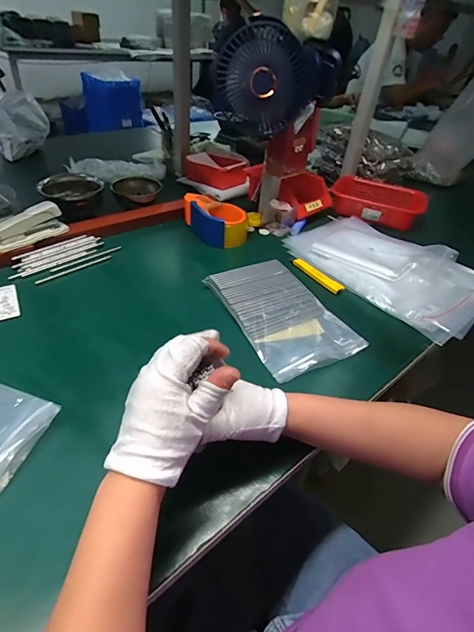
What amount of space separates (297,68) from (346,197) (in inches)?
12.86

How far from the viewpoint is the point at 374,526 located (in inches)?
24.26

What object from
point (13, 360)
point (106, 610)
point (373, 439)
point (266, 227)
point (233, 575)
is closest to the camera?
point (106, 610)

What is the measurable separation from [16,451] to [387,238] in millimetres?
708

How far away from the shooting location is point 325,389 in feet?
2.019

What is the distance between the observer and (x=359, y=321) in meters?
0.625

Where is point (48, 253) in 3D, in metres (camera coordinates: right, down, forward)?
(-0.337, -0.112, 0.663)

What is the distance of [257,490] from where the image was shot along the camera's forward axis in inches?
14.88

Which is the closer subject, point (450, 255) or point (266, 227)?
point (450, 255)

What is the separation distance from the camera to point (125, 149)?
4.011 ft

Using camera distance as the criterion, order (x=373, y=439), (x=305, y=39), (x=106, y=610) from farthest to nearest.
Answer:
(x=305, y=39) → (x=373, y=439) → (x=106, y=610)

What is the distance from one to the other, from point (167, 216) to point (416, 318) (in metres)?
0.533

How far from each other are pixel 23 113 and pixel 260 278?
2.559 feet

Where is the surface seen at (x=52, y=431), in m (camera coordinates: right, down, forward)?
(-0.199, 0.125, 0.400)

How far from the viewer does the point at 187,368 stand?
29.7 centimetres

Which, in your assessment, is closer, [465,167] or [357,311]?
[357,311]

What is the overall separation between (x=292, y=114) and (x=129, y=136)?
2.536 feet

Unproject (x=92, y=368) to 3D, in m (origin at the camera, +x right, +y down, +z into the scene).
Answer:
(-0.187, 0.068, 0.478)

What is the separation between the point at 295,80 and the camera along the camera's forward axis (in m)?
0.604

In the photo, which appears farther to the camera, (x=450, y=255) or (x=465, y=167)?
(x=465, y=167)

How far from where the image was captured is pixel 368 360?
0.604 meters

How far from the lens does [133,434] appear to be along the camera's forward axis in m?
0.282

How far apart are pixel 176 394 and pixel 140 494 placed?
0.074 m
